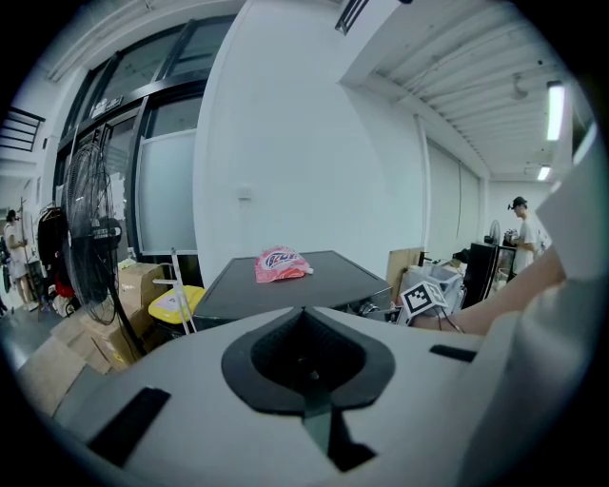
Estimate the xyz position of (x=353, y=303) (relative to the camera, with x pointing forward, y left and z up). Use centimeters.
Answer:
(35.0, -13.4, -17.1)

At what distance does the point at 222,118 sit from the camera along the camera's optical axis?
2.588 ft

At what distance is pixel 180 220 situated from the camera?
3.672 feet

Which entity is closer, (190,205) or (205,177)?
(205,177)

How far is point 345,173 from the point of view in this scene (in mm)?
1082

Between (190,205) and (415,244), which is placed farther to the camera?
(415,244)

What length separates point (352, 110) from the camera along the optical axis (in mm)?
993

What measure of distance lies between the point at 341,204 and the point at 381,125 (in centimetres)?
96.0

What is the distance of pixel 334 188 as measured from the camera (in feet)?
3.551

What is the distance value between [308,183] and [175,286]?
1.036 meters

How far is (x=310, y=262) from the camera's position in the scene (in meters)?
0.674

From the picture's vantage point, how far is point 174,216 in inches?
43.32

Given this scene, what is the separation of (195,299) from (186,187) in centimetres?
100.5

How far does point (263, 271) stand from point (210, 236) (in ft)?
2.208

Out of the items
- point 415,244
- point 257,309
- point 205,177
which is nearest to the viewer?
point 257,309

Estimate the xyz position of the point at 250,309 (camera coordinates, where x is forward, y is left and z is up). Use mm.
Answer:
(324, 129, -174)

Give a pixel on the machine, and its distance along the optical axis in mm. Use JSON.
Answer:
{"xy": [286, 291], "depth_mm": 415}

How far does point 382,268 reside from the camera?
1.326 meters
